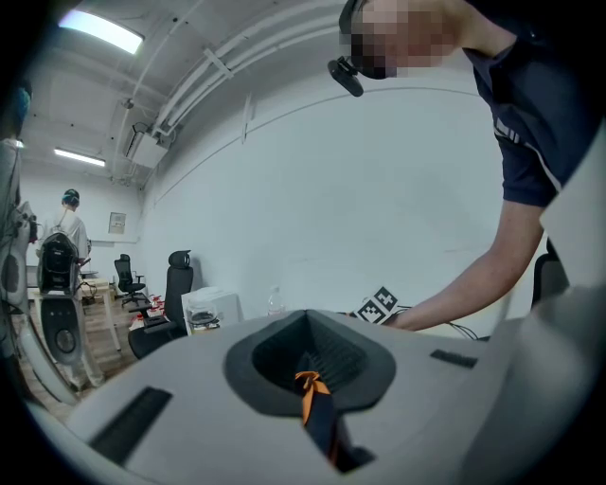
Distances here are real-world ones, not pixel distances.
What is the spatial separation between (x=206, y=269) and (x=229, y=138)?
4.100 feet

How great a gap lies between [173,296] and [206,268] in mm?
423

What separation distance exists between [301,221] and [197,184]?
134.0cm

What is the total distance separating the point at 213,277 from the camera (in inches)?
42.33

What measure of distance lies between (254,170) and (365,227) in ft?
2.782

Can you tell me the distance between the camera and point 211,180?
3.830 ft

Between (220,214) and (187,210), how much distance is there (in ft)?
2.204

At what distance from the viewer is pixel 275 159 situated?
88.0 centimetres

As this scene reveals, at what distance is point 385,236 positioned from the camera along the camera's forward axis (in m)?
0.615

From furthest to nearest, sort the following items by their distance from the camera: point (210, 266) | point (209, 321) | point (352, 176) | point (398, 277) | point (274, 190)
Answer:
point (210, 266), point (274, 190), point (352, 176), point (398, 277), point (209, 321)

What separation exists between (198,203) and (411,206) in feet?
5.653

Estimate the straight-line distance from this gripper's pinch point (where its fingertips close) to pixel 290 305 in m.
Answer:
0.752

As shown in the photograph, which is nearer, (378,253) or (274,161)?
(378,253)

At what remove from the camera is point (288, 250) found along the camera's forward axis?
80.9 centimetres

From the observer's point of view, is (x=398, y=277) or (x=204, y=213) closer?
(x=398, y=277)

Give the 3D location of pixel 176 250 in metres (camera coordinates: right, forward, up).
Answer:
(-1.547, 1.422, -0.106)

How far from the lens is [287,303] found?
79.5 centimetres

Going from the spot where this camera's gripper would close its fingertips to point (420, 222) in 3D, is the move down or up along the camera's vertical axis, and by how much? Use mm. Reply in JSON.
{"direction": "up", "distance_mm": 146}

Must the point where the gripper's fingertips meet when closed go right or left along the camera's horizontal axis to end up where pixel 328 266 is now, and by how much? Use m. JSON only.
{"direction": "right", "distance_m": 0.124}

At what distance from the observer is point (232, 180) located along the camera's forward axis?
1038mm

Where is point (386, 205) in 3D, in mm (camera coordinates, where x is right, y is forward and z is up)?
(405, 616, 177)

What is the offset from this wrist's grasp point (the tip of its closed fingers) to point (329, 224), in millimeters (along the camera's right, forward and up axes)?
(130, 614, 146)

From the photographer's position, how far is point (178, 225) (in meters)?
1.425

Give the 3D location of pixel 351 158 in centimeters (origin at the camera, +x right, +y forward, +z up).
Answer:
(26.7, 68.5, 45.1)

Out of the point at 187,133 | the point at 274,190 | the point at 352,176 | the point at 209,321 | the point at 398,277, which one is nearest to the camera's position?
the point at 209,321

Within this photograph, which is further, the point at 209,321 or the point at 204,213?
the point at 204,213

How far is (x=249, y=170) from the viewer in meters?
0.965
